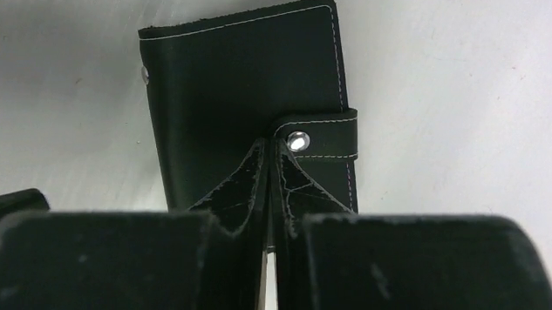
How far is the fingertip position from the black card holder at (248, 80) (inches)? Write numbers in words.
One inch

